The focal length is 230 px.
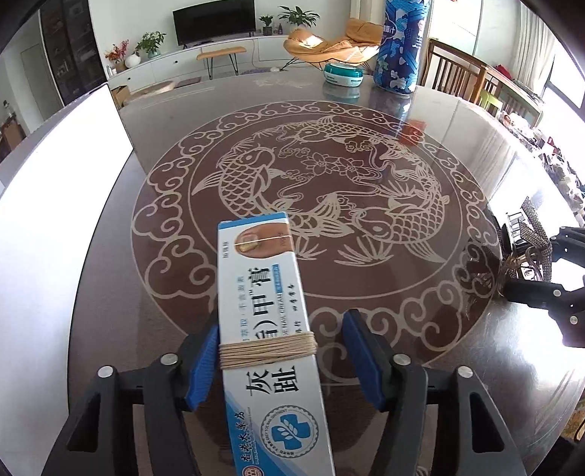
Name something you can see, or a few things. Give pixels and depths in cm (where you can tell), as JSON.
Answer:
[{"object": "round table", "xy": [459, 150], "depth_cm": 25.5}, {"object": "white container", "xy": [51, 233]}, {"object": "box", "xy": [268, 331], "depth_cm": 9.6}]

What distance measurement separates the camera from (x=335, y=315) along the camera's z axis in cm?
12.6

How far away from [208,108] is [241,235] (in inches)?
10.48

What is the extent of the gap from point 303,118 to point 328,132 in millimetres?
45

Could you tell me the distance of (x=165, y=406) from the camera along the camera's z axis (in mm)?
48

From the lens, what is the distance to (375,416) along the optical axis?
0.302 ft

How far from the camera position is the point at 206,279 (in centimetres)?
13.7

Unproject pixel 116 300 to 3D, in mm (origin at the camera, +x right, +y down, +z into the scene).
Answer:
(-123, 42, 124)

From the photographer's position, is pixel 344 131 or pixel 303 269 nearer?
pixel 303 269

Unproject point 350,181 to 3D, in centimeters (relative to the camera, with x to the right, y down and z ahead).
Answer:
(5.0, -4.9, 19.2)

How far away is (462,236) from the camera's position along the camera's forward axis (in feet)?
0.538

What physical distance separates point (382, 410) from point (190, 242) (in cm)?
15.1

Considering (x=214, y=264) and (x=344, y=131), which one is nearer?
(x=214, y=264)

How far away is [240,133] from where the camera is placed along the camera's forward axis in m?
0.238

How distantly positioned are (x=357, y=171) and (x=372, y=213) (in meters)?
0.050

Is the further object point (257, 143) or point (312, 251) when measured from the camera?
point (257, 143)

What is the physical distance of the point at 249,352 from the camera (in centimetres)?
9.0

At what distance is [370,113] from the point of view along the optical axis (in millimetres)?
285
